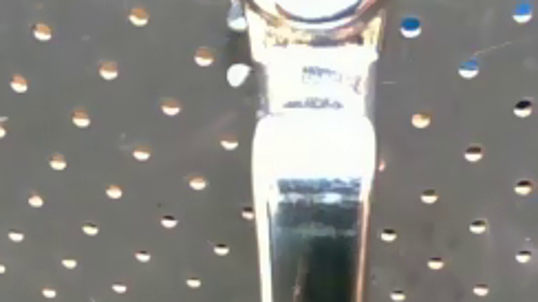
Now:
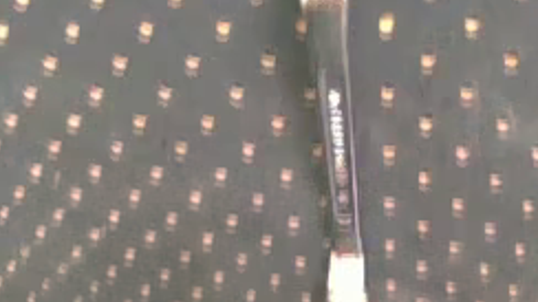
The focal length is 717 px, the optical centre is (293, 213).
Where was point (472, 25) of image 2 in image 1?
[475, 157]
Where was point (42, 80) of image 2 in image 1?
[11, 254]
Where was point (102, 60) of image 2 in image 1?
[71, 228]
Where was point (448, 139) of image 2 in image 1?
[463, 278]
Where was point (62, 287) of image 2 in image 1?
out of view
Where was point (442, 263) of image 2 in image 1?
out of view
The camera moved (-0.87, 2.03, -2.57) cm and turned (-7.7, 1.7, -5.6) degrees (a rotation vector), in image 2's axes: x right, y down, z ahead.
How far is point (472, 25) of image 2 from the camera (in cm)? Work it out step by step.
Match in image 1: (475, 157)
Lens distortion: small
With the camera's turn undone = (475, 157) rotated by (7.7, -1.7, 5.6) degrees = (465, 77)
Disparity in y = 77 − 25 = 52 px
Pixels from centre = 77 − 213 = -136 px
Depth = (focal length × move down − pixels from centre × move ahead) / disparity = (717 × 2.03 − (-136) × (-2.57)) / 52 = (1455.51 − 349.52) / 52 = 1105.99 / 52 = 21.3 cm
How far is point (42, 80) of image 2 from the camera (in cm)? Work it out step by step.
Match in image 1: (11, 254)
Lens distortion: small
With the camera's turn undone = (11, 254) rotated by (7.7, -1.7, 5.6) degrees = (-13, 128)
Disparity in x = -13 − 42 = -55 px
Pixels from centre = -13 − 293 = -306 px
Depth = (focal length × move right − pixels from centre × move ahead) / disparity = (717 × (-0.87) − (-306) × (-2.57)) / (-55) = (-623.79 − 786.42) / (-55) = -1410.21 / (-55) = 25.6 cm
